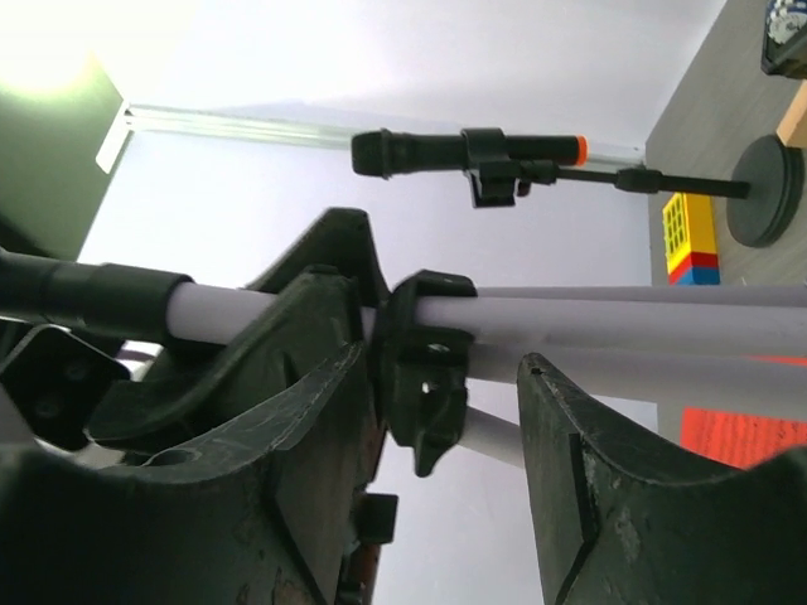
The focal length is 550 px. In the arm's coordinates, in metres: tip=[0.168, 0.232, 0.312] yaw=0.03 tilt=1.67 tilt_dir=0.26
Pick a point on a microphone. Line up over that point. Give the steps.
Microphone: at (390, 154)
Spot straight below the gripper: (439, 365)
Error right in the picture ≈ 0.301 m (measured parallel to the ground, though from here the point appears left of the landing spot)
Error up in the picture ≈ 0.264 m
Picture right, in the arm's axes = (cos(yaw), sin(yaw)) = (cos(0.03), sin(0.03)) = (1.000, 0.030)
Picture up, in the arm's axes = (-sin(yaw), cos(yaw)) = (-0.030, 1.000)
Move = error right × picture right + error up × picture up = 0.301 × (1.000, 0.030) + 0.264 × (-0.030, 1.000) = (0.293, 0.273) m
New position = tip + move = (0.168, 0.232) + (0.293, 0.273) = (0.461, 0.505) m
Distance to move = √(0.293² + 0.273²) = 0.400 m
Already lined up (within 0.02 m)? 0.400 ≥ 0.02, so no
